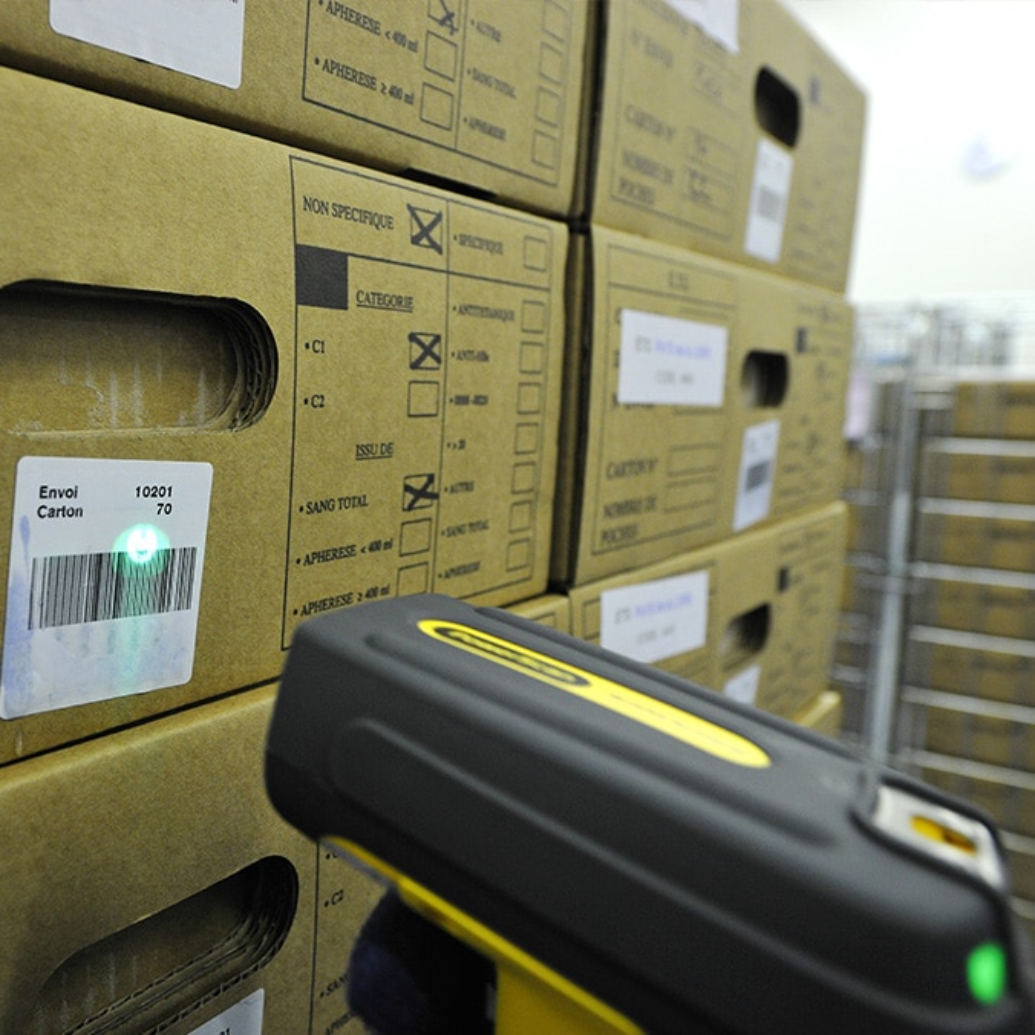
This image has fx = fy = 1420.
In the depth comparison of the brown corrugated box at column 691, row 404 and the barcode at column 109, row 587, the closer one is the barcode.
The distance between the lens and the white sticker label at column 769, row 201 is 0.937 metres.
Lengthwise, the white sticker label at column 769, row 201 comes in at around 0.076 metres.
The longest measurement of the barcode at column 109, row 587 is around 0.065 metres.
